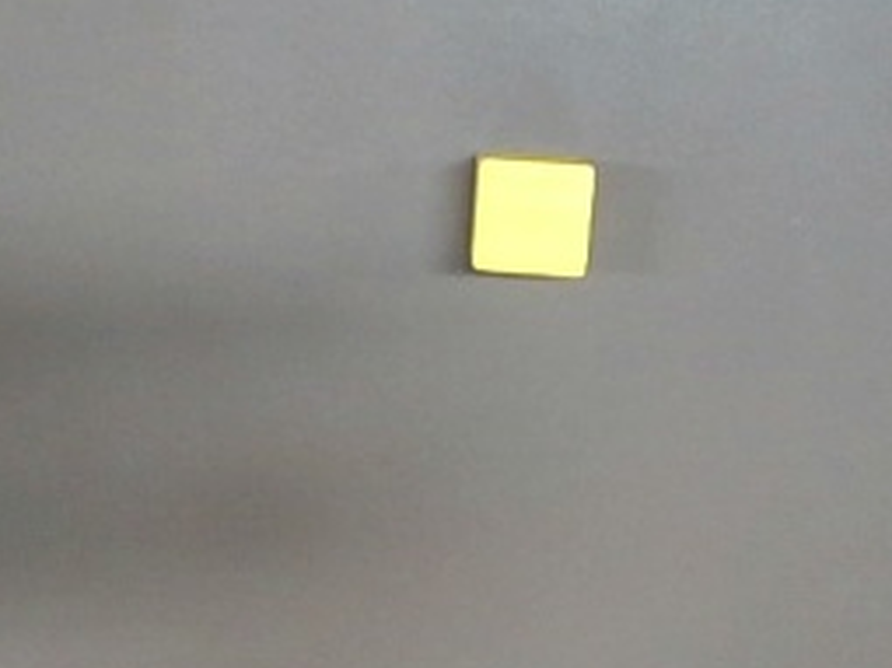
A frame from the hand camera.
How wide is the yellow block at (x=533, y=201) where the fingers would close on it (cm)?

~5.0 centimeters

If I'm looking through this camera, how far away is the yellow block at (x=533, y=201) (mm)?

~592 millimeters

